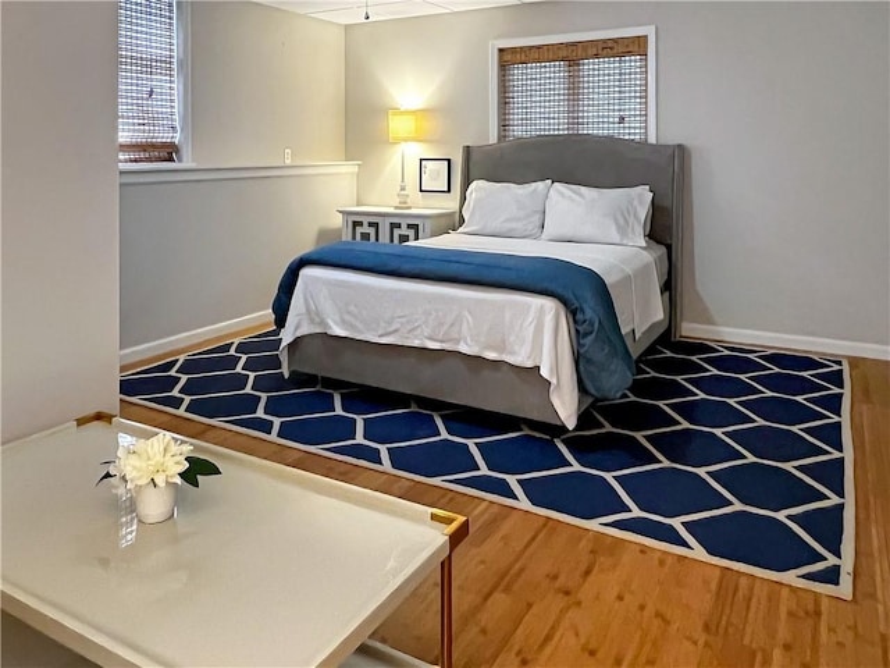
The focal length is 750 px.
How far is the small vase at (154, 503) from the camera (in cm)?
154.7
